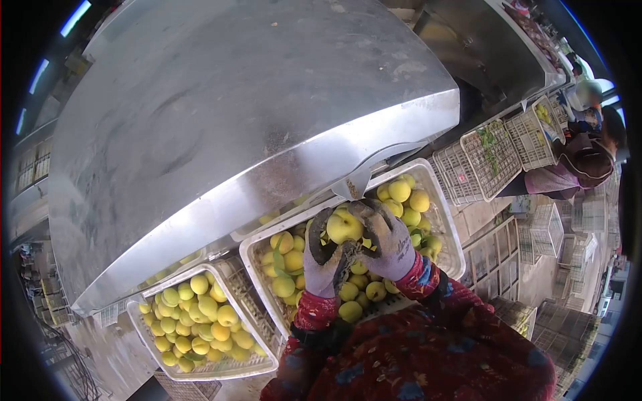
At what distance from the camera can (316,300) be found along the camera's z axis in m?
0.292

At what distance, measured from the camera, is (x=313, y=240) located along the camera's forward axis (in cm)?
31.7

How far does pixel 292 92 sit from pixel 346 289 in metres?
0.511

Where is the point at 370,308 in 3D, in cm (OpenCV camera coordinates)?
(14.0, 29.2, 54.7)

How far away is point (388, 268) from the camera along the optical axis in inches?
11.18

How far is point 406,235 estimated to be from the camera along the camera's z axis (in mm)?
279

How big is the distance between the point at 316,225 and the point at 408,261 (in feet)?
0.499

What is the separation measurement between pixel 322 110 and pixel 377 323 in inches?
17.56

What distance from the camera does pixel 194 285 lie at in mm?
518

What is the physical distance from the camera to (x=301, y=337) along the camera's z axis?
29.6 centimetres

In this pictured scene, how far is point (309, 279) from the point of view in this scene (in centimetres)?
30.4

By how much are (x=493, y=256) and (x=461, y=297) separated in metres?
1.913

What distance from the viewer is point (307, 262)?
0.309 meters

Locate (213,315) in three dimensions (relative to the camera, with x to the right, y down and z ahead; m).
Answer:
(-0.329, 0.318, 0.492)

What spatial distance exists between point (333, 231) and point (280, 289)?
27.6 centimetres

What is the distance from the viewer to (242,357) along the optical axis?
503 millimetres

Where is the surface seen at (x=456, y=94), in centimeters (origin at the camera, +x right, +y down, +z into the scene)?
(16.0, -13.7, 17.9)

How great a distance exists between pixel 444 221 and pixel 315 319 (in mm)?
432
